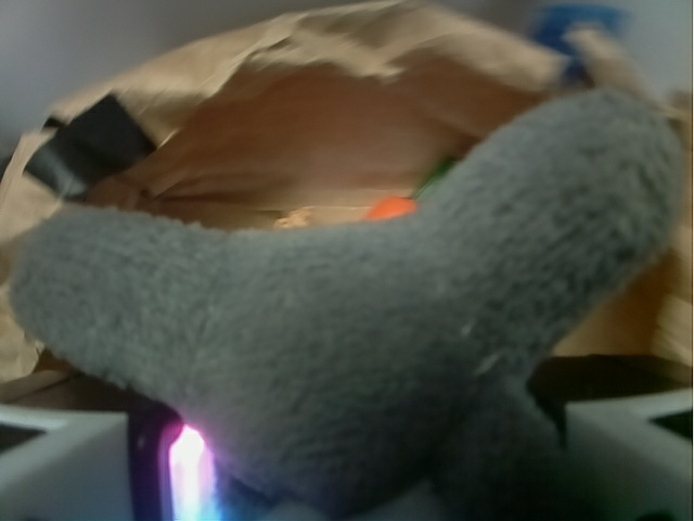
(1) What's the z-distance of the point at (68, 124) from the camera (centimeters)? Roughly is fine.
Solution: roughly 11 cm
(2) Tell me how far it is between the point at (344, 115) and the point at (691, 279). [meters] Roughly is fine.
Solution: roughly 0.14 m
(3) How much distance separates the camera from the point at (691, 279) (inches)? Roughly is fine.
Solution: roughly 3 in
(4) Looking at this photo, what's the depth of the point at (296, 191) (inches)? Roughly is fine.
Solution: roughly 8 in
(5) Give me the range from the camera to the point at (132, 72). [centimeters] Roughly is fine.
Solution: roughly 11 cm
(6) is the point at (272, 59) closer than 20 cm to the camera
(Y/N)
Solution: Y
